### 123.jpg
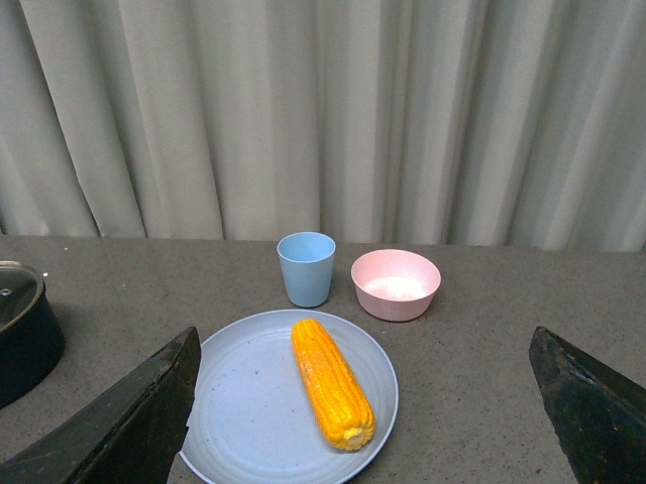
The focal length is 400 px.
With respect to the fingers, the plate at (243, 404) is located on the left.
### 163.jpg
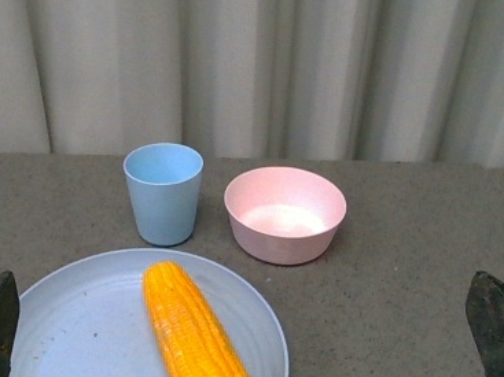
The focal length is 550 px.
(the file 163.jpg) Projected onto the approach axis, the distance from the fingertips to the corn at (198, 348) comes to 18.7 cm.
